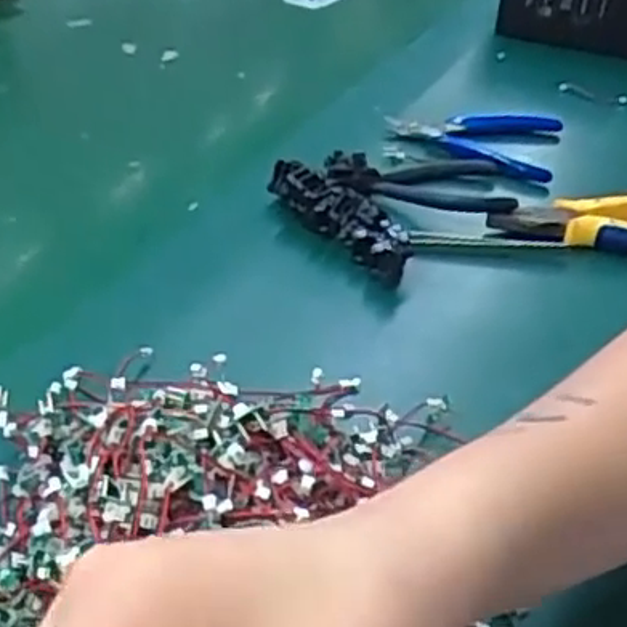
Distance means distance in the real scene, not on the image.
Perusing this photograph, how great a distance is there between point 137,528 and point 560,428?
14.0 centimetres

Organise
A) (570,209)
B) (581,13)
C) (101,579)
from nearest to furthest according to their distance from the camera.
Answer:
1. (101,579)
2. (570,209)
3. (581,13)

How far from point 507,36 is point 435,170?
319mm

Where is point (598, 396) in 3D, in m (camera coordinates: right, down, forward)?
(0.090, 0.026, 0.299)

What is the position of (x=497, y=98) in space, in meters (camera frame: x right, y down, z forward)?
(0.156, -0.182, 0.792)

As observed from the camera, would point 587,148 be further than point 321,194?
Yes

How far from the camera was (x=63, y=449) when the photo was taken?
14.45 inches

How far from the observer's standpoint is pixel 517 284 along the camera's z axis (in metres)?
0.544

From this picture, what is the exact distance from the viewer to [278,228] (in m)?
0.566

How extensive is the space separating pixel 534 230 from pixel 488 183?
73 mm

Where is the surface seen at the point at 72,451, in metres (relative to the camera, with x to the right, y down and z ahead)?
(-0.090, 0.051, 0.363)

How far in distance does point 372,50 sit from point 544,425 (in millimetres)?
858

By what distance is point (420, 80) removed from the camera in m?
0.915

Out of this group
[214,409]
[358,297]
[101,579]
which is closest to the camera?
[101,579]

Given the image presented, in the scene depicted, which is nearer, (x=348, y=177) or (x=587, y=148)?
(x=348, y=177)

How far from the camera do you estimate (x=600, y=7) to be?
855mm

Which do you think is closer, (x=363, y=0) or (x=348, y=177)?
(x=348, y=177)

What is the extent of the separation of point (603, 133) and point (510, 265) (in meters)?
0.245

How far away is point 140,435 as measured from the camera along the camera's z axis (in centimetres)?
34.1

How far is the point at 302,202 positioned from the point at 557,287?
157 millimetres

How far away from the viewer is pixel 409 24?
1067 mm

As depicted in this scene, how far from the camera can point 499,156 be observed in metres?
0.667

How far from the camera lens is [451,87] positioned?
2.603 feet
